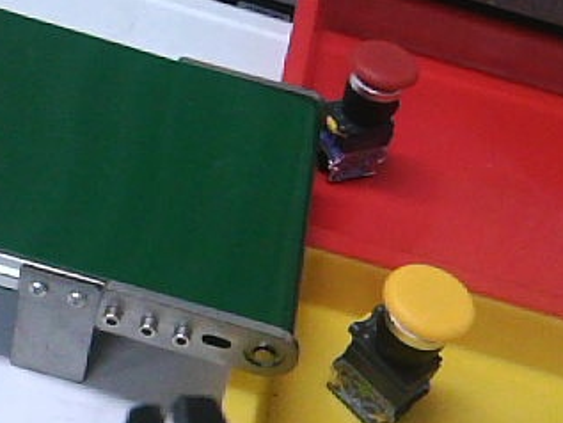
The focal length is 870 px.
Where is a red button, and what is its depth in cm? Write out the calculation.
Position in the image: (384, 66)
Edge pixels: (354, 66), (416, 66)
Size in the image = 416 - 354 = 62 px
True size ≈ 3.4 cm
Depth = focal length * true size / size in the image = 870 * 3.4 / 62 = 47.7 cm
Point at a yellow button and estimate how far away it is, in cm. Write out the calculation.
Position in the image: (428, 304)
Edge pixels: (384, 304), (473, 304)
Size in the image = 473 - 384 = 89 px
True size ≈ 3.7 cm
Depth = focal length * true size / size in the image = 870 * 3.7 / 89 = 36.2 cm
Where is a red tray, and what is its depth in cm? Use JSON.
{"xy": [562, 171], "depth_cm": 54.9}
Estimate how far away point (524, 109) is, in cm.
58.6
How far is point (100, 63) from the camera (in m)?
0.428
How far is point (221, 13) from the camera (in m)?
0.604
